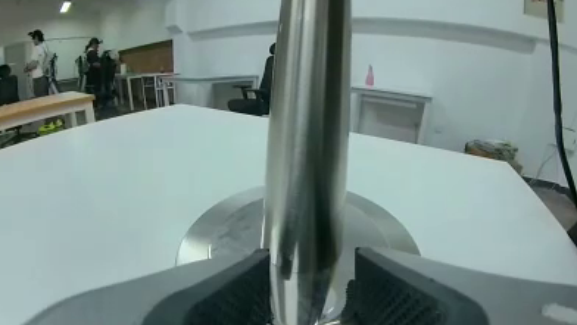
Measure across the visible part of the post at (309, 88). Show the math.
Physical size ≈ 3.0 cm
Edges: (272, 86), (349, 91)
Apparent size = sqrt((349 - 272)^2 + (91 - 86)^2) = 77 px
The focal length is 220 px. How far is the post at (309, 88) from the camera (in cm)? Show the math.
Distance from the camera = focal length * physical size / apparent size = 220 * 3.0 / 77 = 8.6 cm
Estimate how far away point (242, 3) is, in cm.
270.6
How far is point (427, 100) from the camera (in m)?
1.714
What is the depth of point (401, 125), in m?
2.370
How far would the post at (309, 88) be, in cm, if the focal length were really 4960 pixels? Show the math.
Distance from the camera = focal length * physical size / apparent size = 4960 * 3.0 / 77 = 193.2 cm
